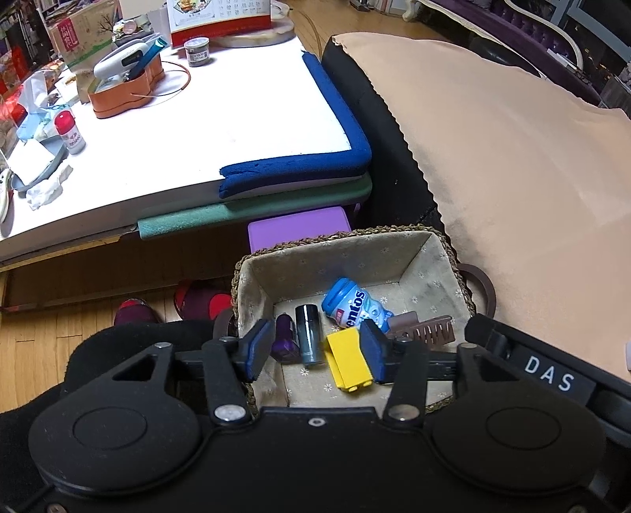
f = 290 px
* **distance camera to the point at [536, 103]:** 0.449 metres
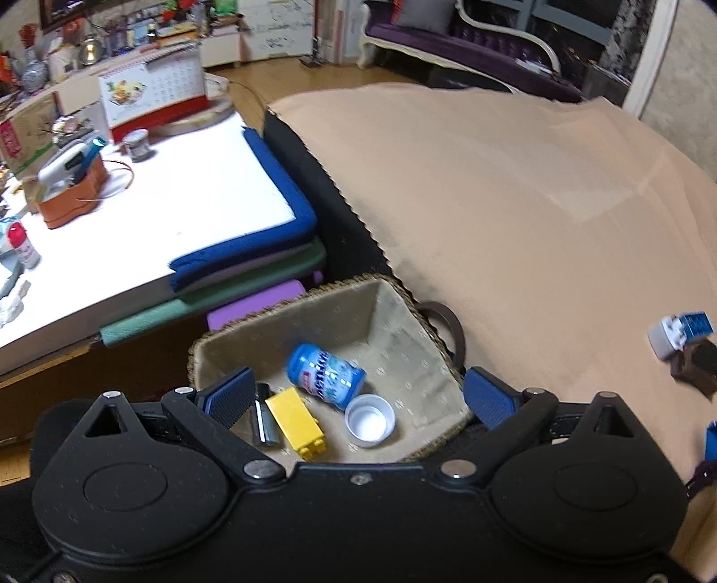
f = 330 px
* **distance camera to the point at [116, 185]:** 0.483 metres
